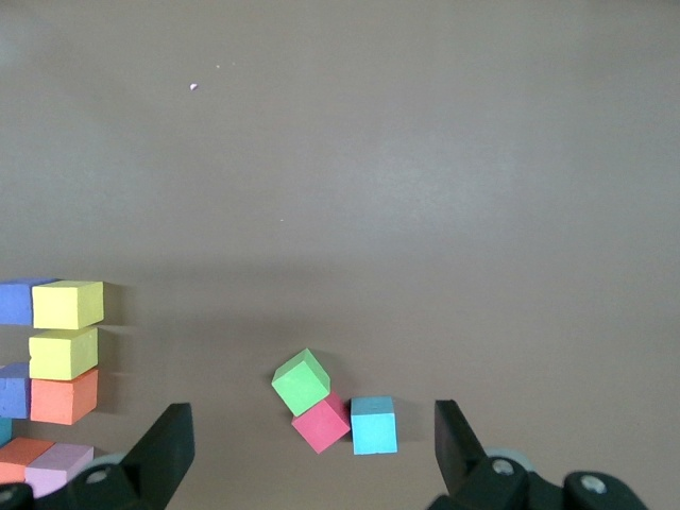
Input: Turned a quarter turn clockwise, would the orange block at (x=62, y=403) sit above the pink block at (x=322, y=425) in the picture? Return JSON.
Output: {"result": "yes"}
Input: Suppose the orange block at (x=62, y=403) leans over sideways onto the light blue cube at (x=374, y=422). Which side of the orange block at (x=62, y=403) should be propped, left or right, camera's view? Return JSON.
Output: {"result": "right"}
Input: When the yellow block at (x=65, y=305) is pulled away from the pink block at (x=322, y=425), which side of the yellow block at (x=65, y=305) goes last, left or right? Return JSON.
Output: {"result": "right"}
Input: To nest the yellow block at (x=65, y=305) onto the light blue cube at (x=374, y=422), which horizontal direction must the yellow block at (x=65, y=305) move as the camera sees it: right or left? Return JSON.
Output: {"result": "right"}
